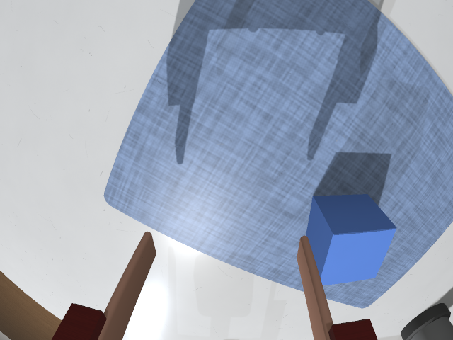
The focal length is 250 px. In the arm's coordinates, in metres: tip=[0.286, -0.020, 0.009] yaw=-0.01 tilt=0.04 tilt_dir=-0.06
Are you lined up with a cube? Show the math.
Cube: pixel (348, 237)
Spot straight below the gripper: (227, 199)
Gap right in the image ≈ 0.068 m
Gap up in the image ≈ -0.001 m
Image right, in the arm's axes = (cos(yaw), sin(yaw)) = (cos(-0.01), sin(-0.01)) = (1.000, -0.010)
Image up, in the arm's axes = (-sin(yaw), cos(yaw)) = (0.010, 1.000)
Move = gap right * image right + gap up * image up = 0.068 * (1.000, -0.010) + (-0.001) * (0.010, 1.000) = (0.068, -0.002) m
New position = tip + move = (0.286, -0.020) + (0.068, -0.002) = (0.354, -0.022) m
Length of the move = sqrt(0.068^2 + (-0.002)^2) = 0.068 m
Lined up (within 0.02 m)? 0.068 >= 0.02, so no
